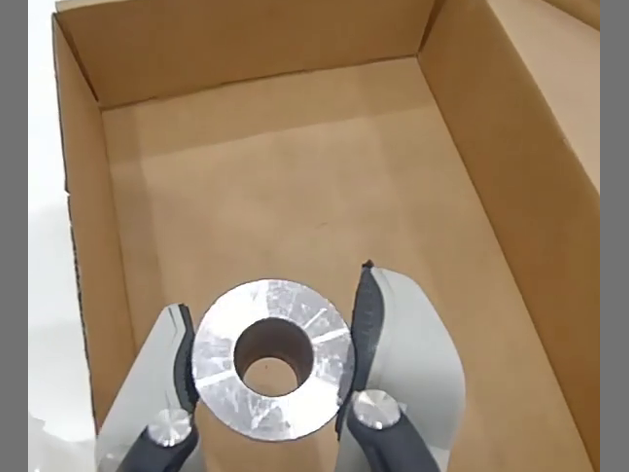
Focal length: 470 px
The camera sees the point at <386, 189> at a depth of 26.9 centimetres.
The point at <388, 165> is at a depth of 27.6 centimetres.
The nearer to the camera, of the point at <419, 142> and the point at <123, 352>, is the point at <123, 352>.
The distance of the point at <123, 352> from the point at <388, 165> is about 17.5 centimetres.
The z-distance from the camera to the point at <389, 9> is 28.2 centimetres.
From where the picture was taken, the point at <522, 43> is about 23.9 centimetres away.
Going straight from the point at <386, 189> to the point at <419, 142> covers 3.9 centimetres.
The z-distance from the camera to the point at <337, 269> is 24.4 centimetres.
